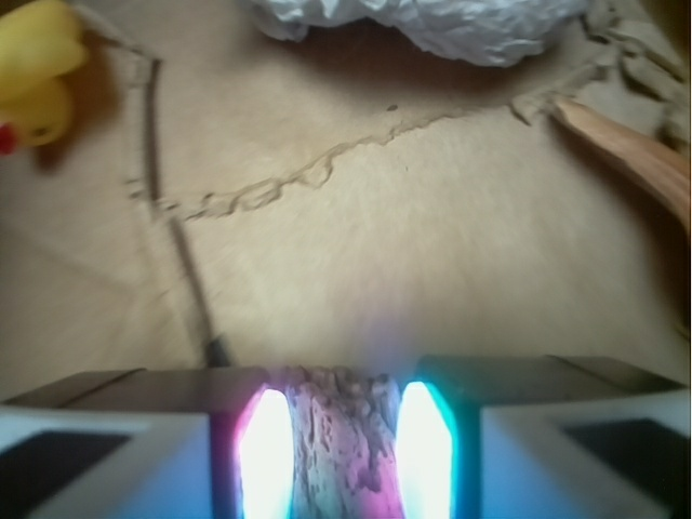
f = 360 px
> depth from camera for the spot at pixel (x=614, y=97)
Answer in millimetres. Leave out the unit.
67
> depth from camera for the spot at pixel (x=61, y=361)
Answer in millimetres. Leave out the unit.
80
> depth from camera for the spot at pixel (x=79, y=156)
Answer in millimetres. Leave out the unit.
83
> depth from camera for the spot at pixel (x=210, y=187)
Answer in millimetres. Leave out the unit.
79
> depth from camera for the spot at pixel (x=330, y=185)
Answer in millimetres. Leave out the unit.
76
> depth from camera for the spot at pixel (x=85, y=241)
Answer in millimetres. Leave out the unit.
81
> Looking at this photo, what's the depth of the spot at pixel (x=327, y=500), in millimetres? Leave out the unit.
70
